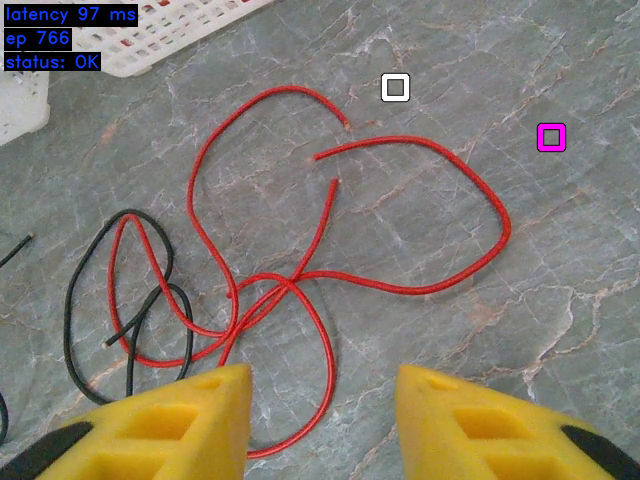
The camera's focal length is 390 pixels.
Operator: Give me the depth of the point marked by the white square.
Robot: 21.2cm.
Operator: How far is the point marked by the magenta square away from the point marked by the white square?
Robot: 8.2cm.
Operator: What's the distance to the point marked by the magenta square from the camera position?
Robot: 17.4cm.
